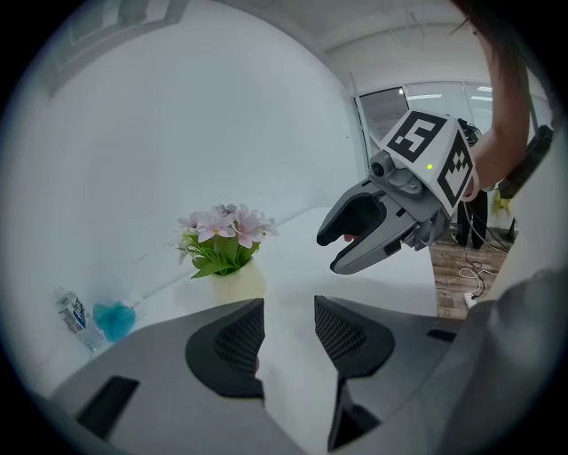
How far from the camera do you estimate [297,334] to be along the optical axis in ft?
0.55

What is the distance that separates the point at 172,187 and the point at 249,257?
371 mm

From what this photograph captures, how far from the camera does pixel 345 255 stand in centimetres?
12.5

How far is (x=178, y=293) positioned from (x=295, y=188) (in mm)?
707

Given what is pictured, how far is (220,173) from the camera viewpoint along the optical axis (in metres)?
0.46

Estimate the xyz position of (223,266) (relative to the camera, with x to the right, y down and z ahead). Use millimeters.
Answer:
(-104, 64, 205)

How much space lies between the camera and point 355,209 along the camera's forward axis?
0.17m

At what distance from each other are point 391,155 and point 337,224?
11.0cm

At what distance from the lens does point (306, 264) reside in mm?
327

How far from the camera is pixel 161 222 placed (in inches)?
13.35

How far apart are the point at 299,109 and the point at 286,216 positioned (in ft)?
2.37

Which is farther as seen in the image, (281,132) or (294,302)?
(281,132)

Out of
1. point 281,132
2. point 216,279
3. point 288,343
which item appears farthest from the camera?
point 281,132

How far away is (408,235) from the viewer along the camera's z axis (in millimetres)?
92

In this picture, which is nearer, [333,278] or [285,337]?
[285,337]

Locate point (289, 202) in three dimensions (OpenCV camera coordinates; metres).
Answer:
(0.019, -0.141, 0.729)

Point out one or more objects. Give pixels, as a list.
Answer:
- flowers [224, 234]

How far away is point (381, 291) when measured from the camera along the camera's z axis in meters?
0.20
